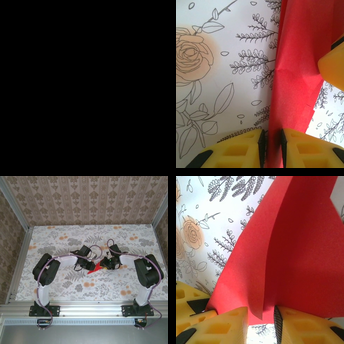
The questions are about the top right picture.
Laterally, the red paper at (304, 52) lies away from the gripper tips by 0.9 inches right.
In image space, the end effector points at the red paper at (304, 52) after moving up.
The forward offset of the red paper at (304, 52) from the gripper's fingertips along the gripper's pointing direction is 1.2 inches.
